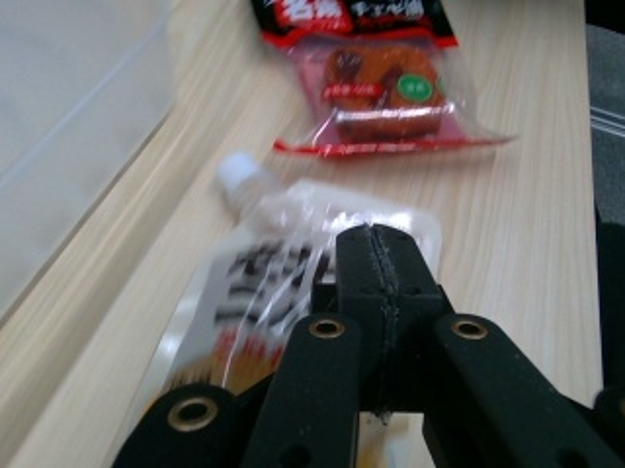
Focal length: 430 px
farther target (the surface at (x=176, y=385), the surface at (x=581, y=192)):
the surface at (x=581, y=192)
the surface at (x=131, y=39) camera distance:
0.163 meters
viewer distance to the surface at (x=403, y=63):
0.212 meters
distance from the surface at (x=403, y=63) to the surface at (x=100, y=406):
0.198 meters
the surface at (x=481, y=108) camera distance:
0.231 meters
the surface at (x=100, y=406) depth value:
0.145 meters
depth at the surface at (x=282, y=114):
0.219 meters
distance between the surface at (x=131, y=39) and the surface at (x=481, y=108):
0.176 meters
